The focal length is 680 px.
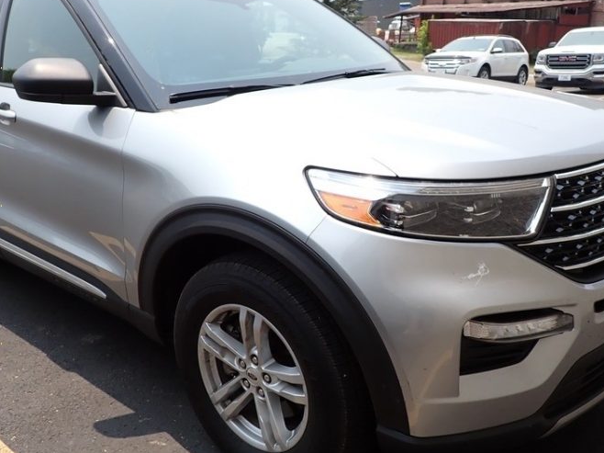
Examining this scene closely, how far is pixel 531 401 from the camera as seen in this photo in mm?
2055

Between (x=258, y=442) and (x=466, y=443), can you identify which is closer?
(x=466, y=443)

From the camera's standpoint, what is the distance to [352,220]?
1997 mm

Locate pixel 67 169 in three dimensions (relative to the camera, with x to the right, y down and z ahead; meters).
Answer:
(-1.02, -0.25, 2.87)

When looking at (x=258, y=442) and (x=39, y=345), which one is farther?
(x=39, y=345)

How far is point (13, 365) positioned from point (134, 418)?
2.74 feet

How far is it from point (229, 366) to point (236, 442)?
302 millimetres

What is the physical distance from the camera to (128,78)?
8.75 ft

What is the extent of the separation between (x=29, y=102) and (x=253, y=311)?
164 cm

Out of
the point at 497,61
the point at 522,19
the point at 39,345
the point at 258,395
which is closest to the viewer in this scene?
the point at 258,395

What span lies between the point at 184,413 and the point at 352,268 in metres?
1.38

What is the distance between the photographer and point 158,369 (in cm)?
333

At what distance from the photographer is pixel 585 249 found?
213cm

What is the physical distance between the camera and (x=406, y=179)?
1.98 meters

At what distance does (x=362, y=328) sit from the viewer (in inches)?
77.9

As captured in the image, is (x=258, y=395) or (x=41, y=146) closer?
(x=258, y=395)

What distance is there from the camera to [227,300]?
2.32 m

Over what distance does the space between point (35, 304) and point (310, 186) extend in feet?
8.62

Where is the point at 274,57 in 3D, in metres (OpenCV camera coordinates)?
(-0.13, -0.79, 3.15)

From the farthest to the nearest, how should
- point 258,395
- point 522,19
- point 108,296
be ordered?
1. point 522,19
2. point 108,296
3. point 258,395

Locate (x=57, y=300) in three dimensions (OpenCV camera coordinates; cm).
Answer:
(-151, 45, 410)

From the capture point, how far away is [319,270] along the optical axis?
202 cm

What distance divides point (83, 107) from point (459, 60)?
18.0m
